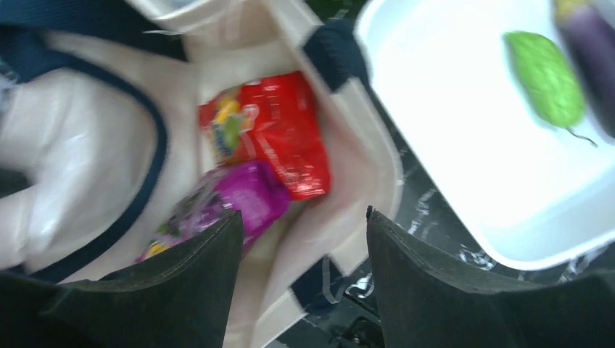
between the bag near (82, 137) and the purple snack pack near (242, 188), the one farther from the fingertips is the bag.
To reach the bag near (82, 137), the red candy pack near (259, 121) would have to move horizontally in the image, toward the left.
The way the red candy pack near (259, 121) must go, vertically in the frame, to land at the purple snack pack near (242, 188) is down.
